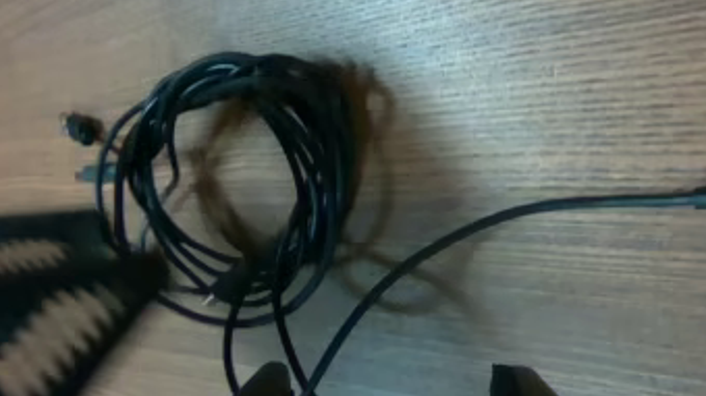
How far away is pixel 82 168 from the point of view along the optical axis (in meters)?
0.39

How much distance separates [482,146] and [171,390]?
0.24 m

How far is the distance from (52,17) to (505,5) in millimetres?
279

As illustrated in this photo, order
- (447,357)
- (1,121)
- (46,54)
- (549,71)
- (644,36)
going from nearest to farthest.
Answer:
(644,36)
(549,71)
(447,357)
(46,54)
(1,121)

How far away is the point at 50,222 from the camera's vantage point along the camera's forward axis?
290mm

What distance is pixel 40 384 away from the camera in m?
0.20

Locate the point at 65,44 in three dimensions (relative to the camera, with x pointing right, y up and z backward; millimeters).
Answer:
(-159, 86, -379)

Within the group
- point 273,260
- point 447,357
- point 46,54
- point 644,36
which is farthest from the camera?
point 46,54

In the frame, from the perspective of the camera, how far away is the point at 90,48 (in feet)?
1.20

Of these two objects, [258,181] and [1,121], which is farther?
[1,121]

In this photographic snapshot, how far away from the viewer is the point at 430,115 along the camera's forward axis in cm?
23.7

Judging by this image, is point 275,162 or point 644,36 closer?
point 644,36

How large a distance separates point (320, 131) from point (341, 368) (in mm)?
105

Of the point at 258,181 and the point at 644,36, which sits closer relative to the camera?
the point at 644,36

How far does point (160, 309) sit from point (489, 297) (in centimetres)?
20.2

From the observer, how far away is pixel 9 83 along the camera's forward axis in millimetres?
429

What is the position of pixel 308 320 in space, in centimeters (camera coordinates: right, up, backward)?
(-1.9, -5.3, -29.9)

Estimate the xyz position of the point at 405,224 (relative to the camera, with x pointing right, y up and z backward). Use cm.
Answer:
(2.0, -1.0, -25.4)

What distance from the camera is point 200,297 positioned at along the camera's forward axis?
13.62 inches

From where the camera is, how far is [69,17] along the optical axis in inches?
14.58

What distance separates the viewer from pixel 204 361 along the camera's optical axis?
0.36 metres

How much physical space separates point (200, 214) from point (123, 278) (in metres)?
0.12

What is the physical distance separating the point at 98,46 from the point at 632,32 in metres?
0.28
